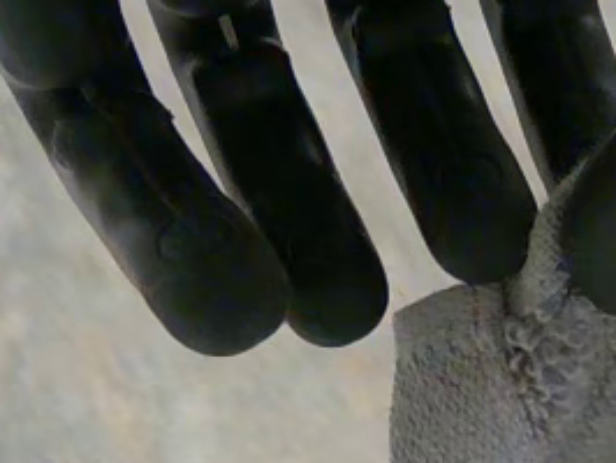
> Estimate the distance from the camera to point (35, 237).
It's 62 centimeters away.
> Estimate the distance from the camera to point (135, 434).
It's 60 centimeters away.
> Estimate the distance from the camera to point (68, 223).
It's 62 centimeters away.
> Estimate the distance from the camera to point (323, 70).
It's 62 centimeters away.
> Estimate the distance from the camera to point (17, 371).
It's 61 centimeters away.
